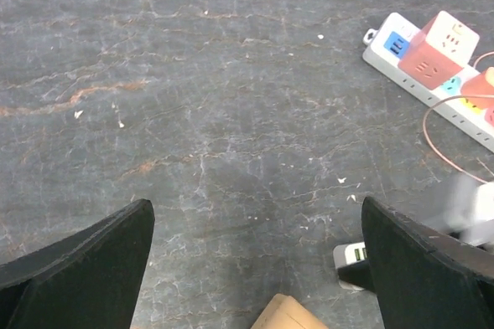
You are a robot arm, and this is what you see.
the power strip near [387, 40] left or right of hand ... right
forward reach from the jaw tips to the power strip near [387, 40] (cm) ... 35
